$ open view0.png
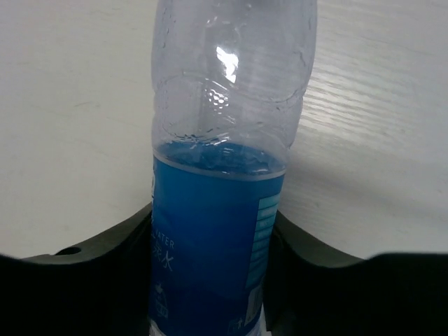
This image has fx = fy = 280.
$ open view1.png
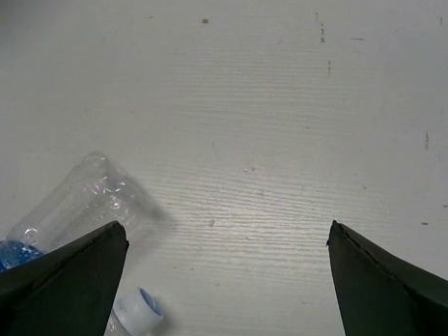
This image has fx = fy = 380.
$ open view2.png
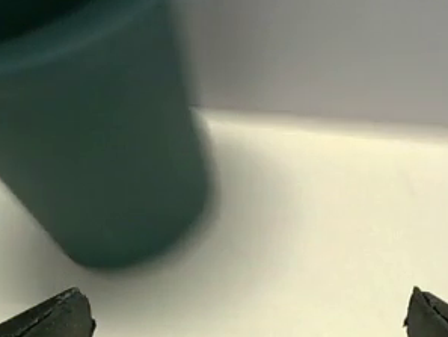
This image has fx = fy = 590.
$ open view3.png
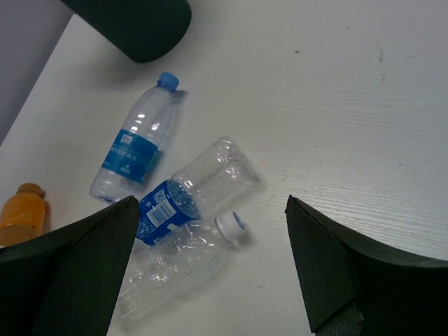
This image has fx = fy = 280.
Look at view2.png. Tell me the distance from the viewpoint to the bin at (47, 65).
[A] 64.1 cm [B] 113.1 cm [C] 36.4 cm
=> C
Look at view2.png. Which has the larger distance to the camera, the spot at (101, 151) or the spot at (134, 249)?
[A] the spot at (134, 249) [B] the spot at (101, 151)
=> A
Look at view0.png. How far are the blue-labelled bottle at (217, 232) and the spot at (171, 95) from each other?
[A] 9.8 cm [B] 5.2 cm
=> A
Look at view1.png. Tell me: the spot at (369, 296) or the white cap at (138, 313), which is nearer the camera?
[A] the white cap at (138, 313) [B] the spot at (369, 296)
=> B
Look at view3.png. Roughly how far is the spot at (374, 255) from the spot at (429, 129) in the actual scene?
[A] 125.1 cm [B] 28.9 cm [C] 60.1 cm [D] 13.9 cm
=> B
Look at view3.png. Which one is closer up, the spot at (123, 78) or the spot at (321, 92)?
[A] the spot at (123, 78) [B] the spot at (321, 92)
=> B
